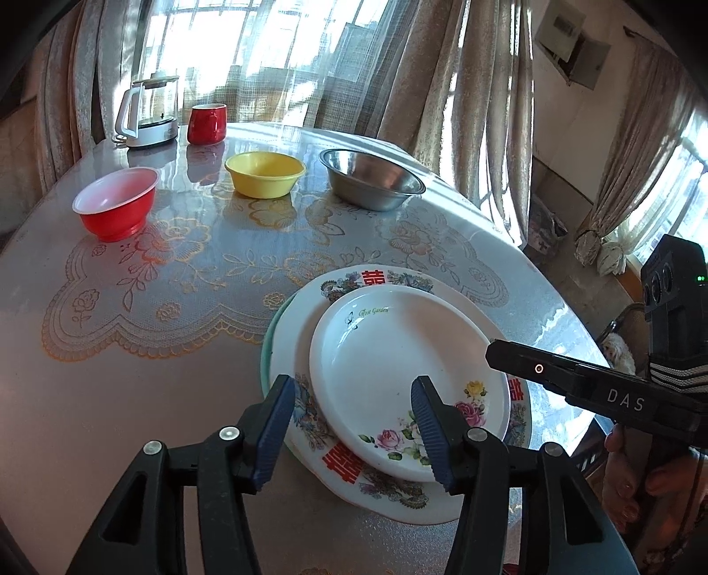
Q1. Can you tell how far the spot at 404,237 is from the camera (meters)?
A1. 0.368 m, roughly.

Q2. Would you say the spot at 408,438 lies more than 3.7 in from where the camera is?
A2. Yes.

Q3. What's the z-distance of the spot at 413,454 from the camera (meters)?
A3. The camera is 0.144 m from the spot at 413,454.

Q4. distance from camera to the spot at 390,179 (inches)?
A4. Around 17.1 in.

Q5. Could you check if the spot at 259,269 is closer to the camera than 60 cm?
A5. Yes.

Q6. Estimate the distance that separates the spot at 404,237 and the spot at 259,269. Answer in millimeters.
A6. About 211 mm, straight-line.

